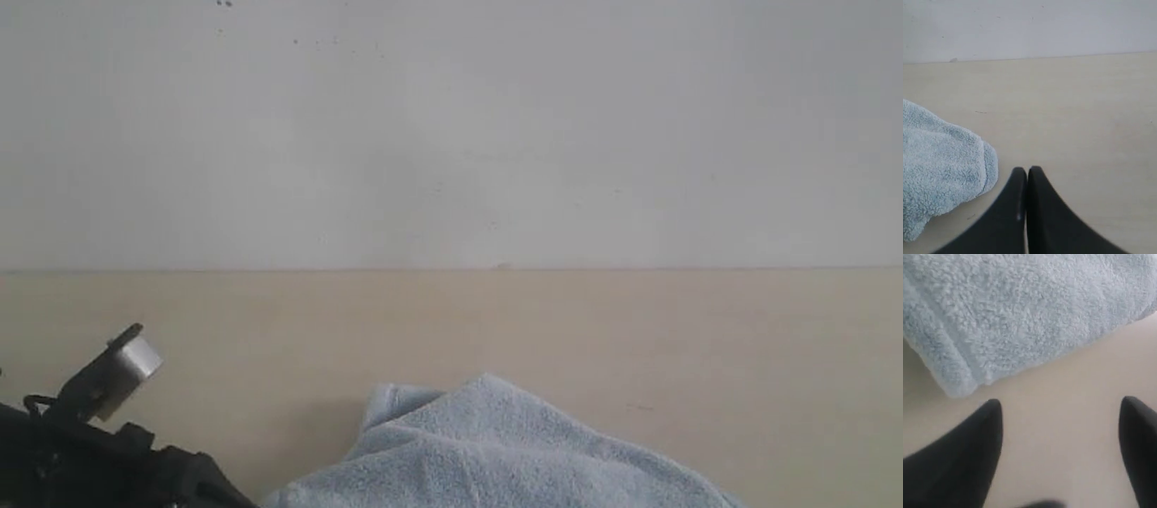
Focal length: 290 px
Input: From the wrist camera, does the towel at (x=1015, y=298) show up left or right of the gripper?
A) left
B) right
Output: A) left
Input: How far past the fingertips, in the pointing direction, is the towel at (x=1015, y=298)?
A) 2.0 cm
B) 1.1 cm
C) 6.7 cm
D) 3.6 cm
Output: C) 6.7 cm
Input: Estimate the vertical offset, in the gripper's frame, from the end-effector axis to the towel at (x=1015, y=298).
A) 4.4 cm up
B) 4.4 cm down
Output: A) 4.4 cm up
